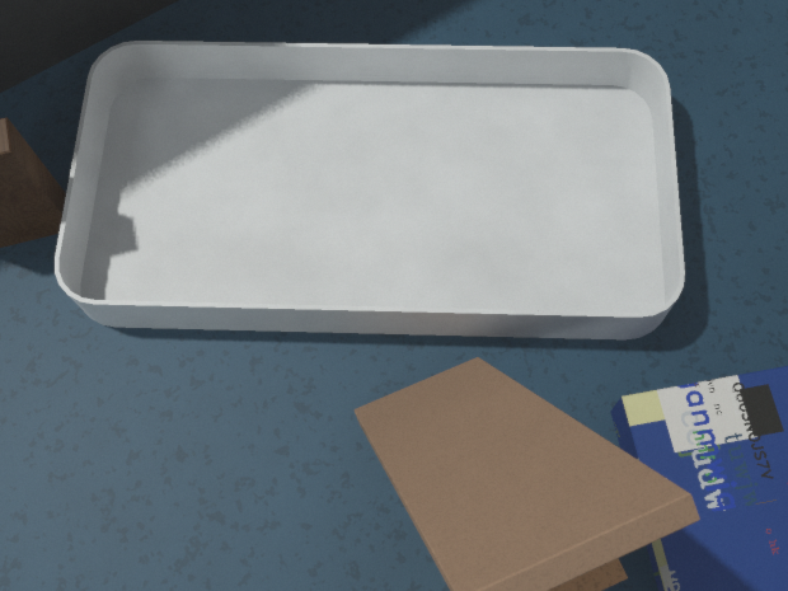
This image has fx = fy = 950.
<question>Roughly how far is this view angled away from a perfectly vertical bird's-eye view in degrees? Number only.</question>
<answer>21</answer>
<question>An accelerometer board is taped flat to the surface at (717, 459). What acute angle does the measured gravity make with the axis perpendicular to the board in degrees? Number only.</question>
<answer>0</answer>
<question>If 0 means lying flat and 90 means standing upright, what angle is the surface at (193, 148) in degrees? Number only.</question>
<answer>0</answer>
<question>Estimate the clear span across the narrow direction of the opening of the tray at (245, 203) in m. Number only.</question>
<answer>0.160</answer>
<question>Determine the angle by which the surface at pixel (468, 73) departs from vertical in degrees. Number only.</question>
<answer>0</answer>
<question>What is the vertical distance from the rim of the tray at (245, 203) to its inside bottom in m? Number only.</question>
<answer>0.034</answer>
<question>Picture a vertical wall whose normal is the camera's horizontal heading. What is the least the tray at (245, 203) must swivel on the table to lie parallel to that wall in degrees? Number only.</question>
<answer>2</answer>
